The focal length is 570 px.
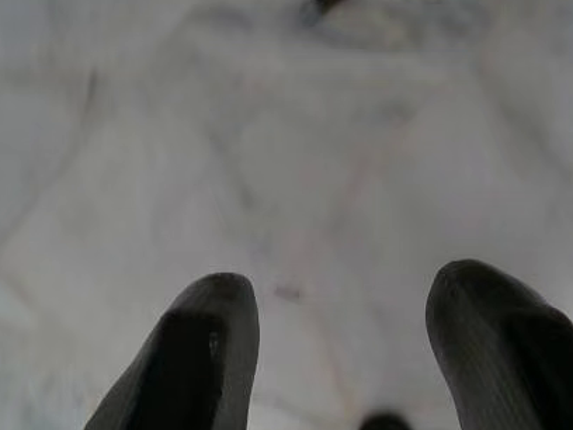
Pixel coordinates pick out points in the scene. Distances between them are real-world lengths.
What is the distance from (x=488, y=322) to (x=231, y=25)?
0.799 metres

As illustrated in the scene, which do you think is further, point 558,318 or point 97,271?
point 97,271

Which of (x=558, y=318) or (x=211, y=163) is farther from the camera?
(x=211, y=163)

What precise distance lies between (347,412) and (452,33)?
51.5 centimetres

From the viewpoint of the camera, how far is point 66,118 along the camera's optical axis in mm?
818

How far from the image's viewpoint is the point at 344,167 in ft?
2.341

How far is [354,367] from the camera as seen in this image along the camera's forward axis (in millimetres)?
652

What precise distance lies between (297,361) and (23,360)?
0.349m

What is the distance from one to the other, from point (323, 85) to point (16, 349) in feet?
1.717

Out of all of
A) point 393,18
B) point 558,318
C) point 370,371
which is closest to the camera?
point 558,318

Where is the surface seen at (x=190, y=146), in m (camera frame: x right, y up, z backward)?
(-0.128, 0.089, -0.762)

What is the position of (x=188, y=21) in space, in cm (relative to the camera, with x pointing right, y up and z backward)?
(-13.9, 27.4, -82.7)

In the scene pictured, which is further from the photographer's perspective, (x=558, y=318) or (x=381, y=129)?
(x=381, y=129)

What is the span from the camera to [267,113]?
75.9 centimetres

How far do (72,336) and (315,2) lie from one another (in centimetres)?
53.5

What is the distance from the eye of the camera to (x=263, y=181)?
0.722m

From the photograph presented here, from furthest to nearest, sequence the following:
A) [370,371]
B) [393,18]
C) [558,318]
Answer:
[393,18] > [370,371] > [558,318]

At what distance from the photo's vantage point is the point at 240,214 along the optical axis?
713mm

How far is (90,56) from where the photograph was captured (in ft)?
2.739

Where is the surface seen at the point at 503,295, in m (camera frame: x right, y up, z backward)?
(0.031, -0.012, -0.081)

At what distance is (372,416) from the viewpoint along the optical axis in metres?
0.639

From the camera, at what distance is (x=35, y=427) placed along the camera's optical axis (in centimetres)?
68.5

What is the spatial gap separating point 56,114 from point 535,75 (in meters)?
0.665
